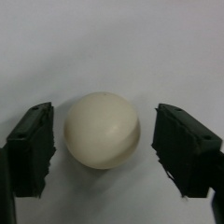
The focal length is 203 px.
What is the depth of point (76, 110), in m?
0.103
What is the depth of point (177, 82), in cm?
14.0
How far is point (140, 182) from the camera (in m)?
0.120
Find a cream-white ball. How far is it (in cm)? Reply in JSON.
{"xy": [103, 130], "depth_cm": 9.4}
